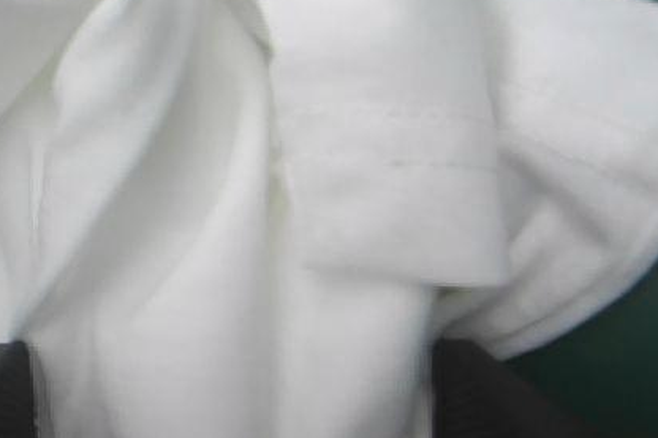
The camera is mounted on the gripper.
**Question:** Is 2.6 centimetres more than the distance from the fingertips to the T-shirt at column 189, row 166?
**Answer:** no

